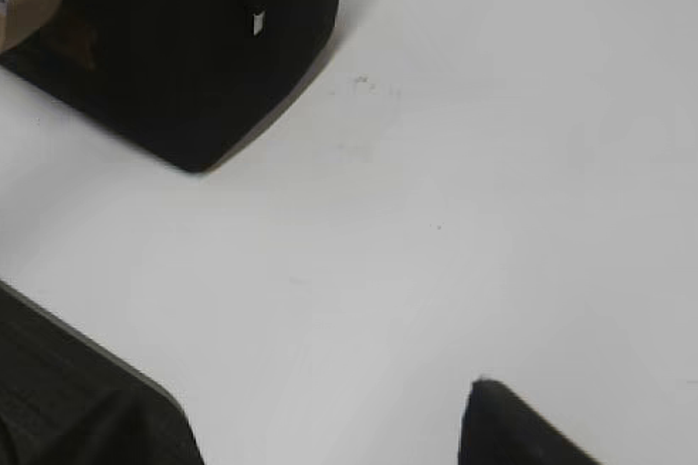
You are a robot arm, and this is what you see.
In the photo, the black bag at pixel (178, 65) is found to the left of the gripper.
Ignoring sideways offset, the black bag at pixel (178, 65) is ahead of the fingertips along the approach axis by 276 millimetres.
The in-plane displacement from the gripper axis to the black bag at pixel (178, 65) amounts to 61 millimetres to the left and 33 millimetres up.
